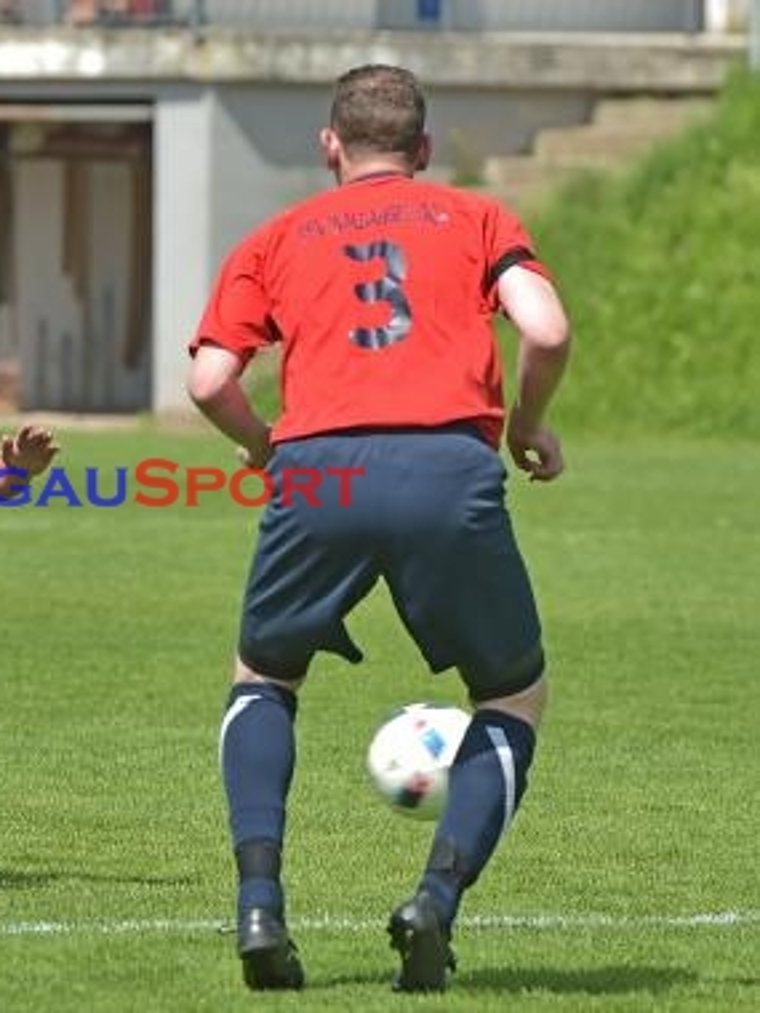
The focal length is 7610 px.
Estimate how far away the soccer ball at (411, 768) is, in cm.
1637.5
